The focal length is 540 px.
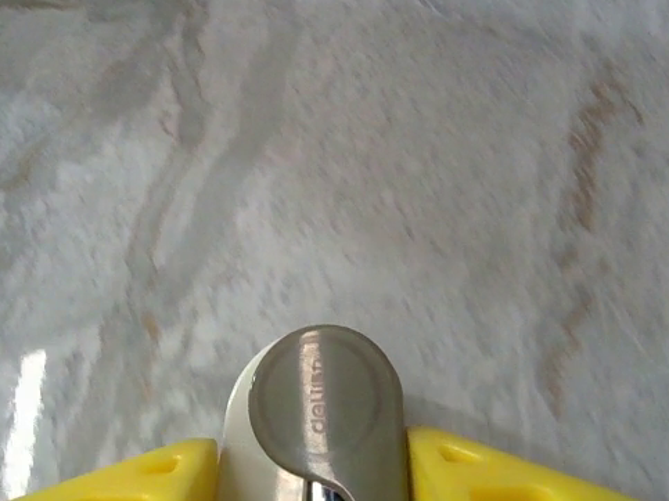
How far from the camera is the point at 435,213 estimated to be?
149mm

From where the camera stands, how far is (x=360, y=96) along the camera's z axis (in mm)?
167

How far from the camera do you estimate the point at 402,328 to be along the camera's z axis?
131 mm

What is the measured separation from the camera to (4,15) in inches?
6.46

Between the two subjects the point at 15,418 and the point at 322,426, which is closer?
the point at 322,426

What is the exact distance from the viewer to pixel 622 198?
160 mm

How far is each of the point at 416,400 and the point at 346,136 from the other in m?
0.077

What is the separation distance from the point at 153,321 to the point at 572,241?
0.112 meters

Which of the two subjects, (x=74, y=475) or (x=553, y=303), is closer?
(x=74, y=475)

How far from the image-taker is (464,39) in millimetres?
185

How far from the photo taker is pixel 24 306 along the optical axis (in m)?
0.121

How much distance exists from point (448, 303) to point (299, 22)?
10.6cm

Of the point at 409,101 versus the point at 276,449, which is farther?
the point at 409,101

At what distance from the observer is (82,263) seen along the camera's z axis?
128mm

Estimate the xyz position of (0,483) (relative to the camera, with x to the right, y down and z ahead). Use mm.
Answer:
(-67, 47, 103)

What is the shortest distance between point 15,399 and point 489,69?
16.4 centimetres

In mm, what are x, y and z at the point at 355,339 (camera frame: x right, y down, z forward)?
(3, 14, 83)
